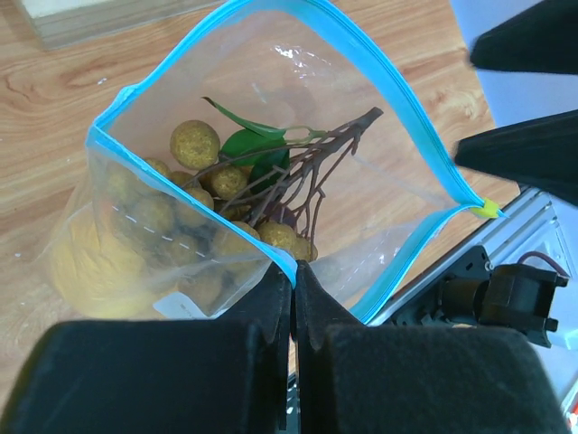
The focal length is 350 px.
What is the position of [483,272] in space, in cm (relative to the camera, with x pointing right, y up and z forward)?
(28.4, -7.9, 52.6)

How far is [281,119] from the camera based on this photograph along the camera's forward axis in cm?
41.1

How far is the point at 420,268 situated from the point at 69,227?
0.413 m

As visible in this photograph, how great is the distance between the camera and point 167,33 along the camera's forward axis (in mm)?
354

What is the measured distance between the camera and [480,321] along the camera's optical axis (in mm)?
397

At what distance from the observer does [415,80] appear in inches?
19.77

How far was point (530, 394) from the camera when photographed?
30mm

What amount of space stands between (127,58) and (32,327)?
0.256 metres

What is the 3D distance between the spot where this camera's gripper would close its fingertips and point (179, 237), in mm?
97

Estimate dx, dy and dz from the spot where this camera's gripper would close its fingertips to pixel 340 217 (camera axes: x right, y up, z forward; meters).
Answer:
(0.056, 0.022, 0.281)

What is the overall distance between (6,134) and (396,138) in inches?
16.75

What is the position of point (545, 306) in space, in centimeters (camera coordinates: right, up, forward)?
(25.6, -8.8, 35.5)

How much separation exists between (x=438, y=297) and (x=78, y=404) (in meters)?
0.504

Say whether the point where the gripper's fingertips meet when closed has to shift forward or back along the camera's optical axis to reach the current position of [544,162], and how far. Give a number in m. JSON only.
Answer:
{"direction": "back", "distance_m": 0.043}

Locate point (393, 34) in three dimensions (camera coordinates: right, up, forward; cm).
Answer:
(13.8, 25.9, 48.9)

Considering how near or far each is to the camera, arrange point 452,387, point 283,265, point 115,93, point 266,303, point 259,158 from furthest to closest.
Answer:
point 115,93 > point 259,158 > point 283,265 > point 266,303 > point 452,387

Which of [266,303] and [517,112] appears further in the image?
[517,112]

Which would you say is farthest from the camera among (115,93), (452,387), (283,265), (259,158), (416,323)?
(416,323)

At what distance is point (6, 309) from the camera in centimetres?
28.4

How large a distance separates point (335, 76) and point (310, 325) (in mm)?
421

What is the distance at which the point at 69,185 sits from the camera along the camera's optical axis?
0.308m

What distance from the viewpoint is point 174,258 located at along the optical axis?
0.224m

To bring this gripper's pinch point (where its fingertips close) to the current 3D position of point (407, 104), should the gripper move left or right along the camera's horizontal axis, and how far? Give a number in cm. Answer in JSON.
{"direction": "right", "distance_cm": 5.4}

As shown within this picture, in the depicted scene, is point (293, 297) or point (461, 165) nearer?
point (293, 297)

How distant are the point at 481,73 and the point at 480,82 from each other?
1.8 centimetres

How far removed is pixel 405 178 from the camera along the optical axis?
0.481 metres

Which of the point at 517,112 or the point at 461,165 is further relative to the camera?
the point at 517,112
